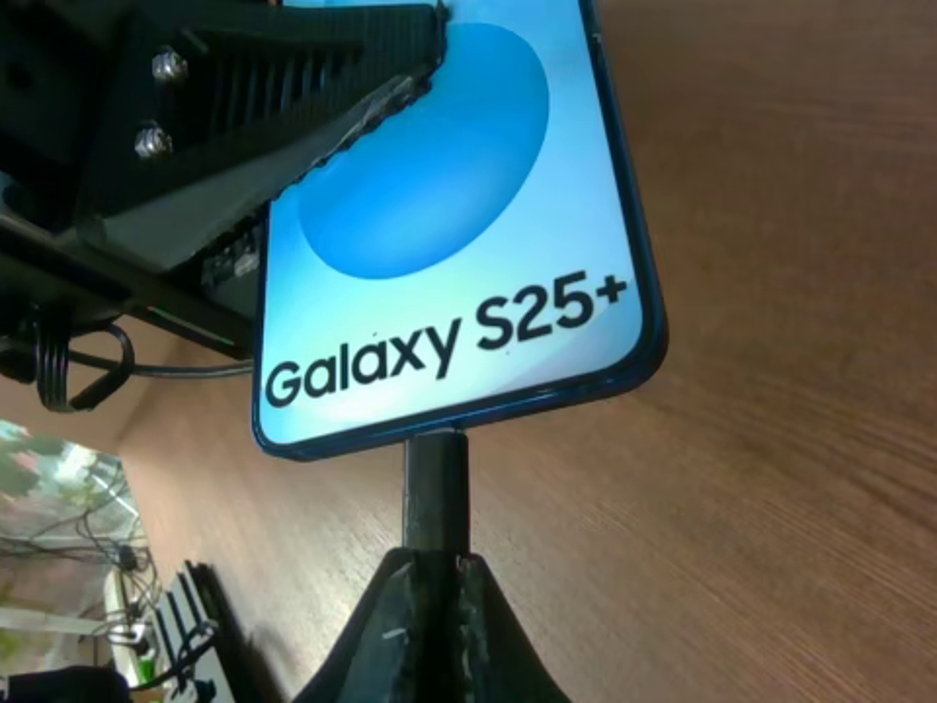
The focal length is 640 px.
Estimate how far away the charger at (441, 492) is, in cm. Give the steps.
True size ≈ 1.0 cm
Endpoints: (403, 492), (467, 492)
Size in pixels = 467 - 403 = 64 px
Depth = focal length * true size / size in pixels = 640 * 1.0 / 64 = 10.0 cm
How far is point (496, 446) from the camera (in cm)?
41.1
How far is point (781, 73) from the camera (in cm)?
38.3
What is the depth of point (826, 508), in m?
0.27
